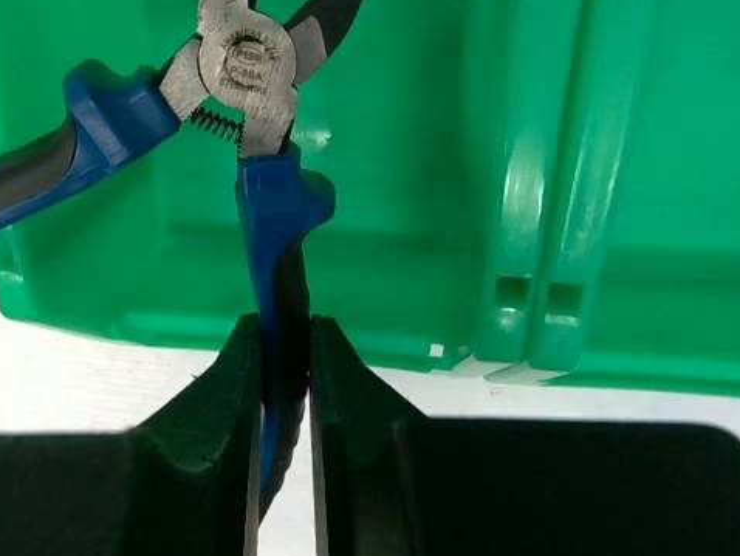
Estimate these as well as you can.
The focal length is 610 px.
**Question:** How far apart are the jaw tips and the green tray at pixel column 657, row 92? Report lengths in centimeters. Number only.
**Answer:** 12

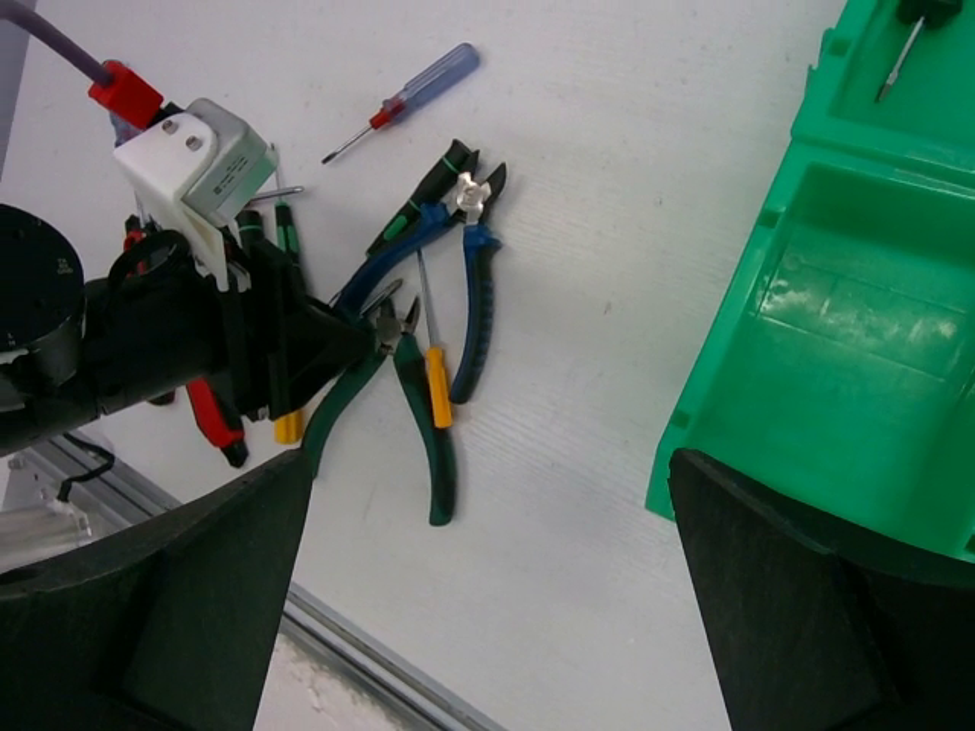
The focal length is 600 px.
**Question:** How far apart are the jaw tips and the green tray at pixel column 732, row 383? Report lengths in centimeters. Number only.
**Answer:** 21

